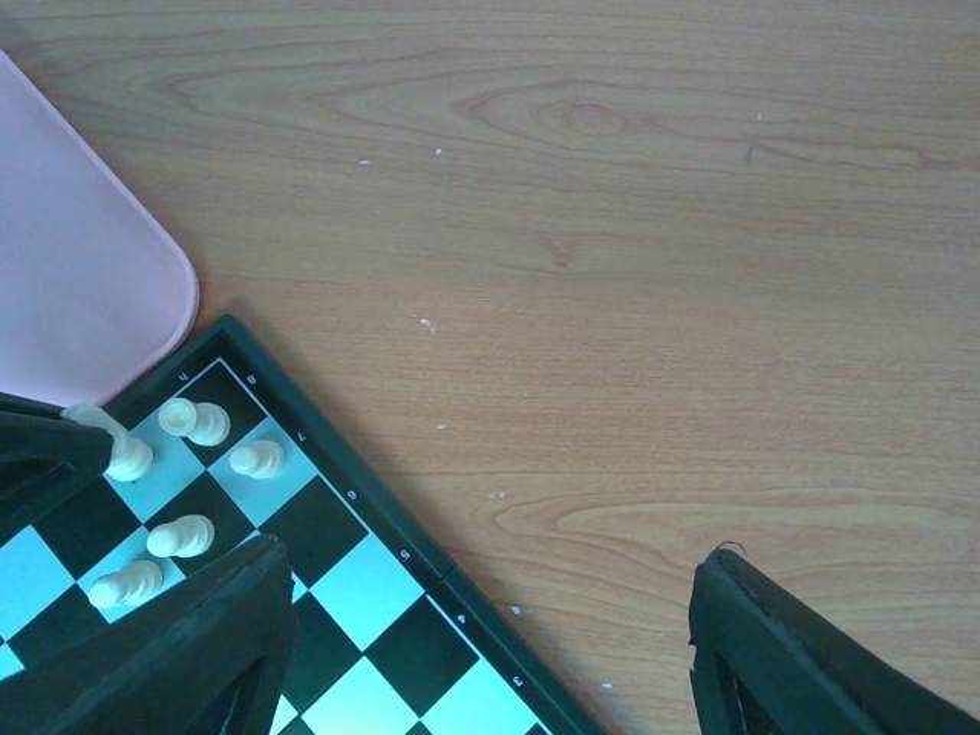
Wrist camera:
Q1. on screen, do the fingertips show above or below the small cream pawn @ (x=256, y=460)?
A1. Below.

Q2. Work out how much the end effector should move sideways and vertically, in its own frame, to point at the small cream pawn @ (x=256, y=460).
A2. Left by 8.8 cm, then down by 5.3 cm.

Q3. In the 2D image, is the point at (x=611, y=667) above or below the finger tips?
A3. Below.

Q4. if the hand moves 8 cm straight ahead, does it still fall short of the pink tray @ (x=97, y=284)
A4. Yes.

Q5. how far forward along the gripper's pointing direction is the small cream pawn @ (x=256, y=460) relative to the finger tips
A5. Approximately 10.8 cm.

